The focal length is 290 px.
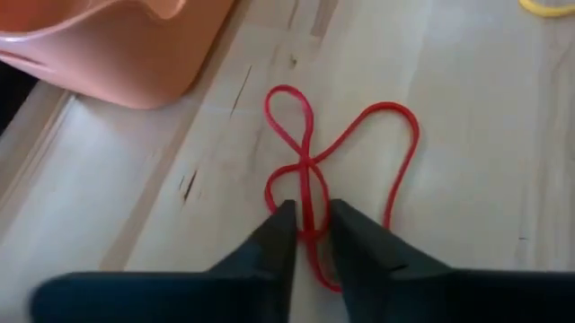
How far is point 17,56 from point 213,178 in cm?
7.7

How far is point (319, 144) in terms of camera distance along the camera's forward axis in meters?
0.117

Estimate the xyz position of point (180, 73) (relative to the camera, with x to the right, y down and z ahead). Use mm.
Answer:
(-46, -38, 122)

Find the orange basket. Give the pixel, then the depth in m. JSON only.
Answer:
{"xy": [118, 45], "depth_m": 0.092}

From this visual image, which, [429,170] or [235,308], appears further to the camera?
[429,170]

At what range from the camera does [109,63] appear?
0.100 m

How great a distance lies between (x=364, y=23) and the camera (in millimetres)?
132

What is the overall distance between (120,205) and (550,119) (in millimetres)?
172

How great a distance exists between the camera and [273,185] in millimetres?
115

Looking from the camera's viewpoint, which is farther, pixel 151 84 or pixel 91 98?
pixel 91 98

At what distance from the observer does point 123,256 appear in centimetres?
11.4

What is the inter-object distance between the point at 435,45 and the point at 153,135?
0.129 meters

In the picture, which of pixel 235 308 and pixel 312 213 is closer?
pixel 235 308

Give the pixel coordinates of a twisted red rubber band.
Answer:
[341, 143]

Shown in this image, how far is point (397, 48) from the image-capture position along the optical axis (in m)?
0.125

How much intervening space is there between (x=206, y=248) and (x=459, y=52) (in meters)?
0.130

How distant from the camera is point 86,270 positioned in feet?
0.376

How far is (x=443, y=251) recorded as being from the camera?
99 mm

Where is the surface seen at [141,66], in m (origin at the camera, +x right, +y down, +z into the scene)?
(-0.054, -0.036, 0.106)
